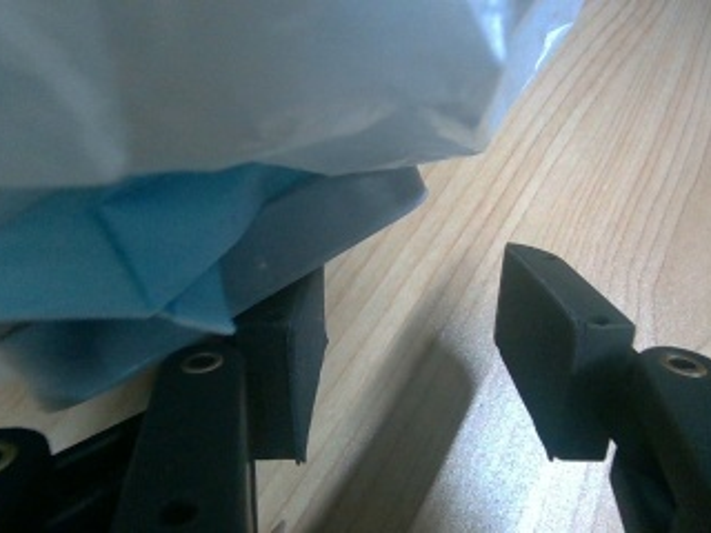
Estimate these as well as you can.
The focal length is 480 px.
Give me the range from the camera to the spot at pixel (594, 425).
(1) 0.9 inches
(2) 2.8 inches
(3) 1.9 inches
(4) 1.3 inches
2
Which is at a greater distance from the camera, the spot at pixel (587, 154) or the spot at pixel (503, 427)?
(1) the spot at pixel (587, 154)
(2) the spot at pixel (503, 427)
1
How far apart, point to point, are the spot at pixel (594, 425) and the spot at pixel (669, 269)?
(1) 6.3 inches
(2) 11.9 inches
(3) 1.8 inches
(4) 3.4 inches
4
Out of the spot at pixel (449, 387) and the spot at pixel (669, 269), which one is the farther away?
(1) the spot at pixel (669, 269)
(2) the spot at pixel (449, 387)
1
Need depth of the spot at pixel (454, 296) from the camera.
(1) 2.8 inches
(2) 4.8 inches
2
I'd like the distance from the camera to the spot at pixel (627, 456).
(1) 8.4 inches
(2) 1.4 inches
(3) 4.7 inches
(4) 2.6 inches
4
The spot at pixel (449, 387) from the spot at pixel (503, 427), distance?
0.6 inches
